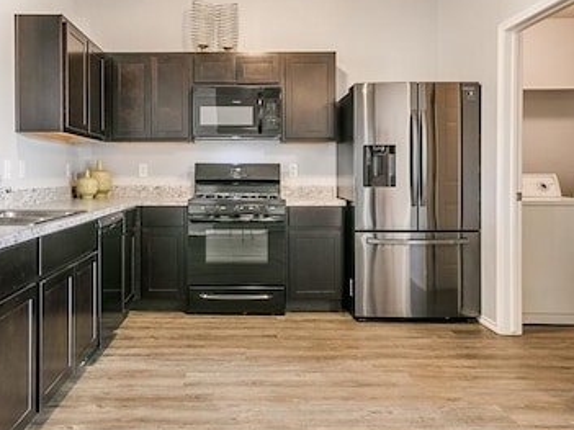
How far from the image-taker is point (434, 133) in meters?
3.74

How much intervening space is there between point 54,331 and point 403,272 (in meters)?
2.46

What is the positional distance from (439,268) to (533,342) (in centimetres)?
72

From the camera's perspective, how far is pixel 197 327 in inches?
140

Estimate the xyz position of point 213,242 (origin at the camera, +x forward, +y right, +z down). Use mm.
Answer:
(3841, -565, 204)

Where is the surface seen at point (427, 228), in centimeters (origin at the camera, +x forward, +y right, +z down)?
(379, 98, 8)

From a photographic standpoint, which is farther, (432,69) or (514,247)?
(432,69)

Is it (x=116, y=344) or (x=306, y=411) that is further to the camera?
(x=116, y=344)

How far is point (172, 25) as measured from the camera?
431 centimetres

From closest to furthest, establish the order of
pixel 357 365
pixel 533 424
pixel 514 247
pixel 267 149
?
1. pixel 533 424
2. pixel 357 365
3. pixel 514 247
4. pixel 267 149

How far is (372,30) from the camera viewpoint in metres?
4.48

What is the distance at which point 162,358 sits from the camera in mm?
2940

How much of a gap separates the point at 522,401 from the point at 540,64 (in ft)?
9.19

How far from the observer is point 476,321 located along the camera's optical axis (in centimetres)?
390

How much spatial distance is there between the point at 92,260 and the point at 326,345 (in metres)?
1.51

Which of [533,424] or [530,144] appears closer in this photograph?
[533,424]

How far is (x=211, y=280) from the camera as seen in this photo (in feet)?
12.7

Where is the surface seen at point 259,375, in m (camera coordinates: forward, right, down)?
(2.76, -0.16, 0.84)

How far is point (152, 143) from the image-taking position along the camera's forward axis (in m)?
4.29

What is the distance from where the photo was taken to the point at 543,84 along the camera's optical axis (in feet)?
13.9

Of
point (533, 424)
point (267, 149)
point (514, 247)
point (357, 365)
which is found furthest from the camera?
point (267, 149)

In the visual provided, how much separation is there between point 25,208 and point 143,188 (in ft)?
4.67

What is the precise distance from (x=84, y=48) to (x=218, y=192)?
5.20 feet
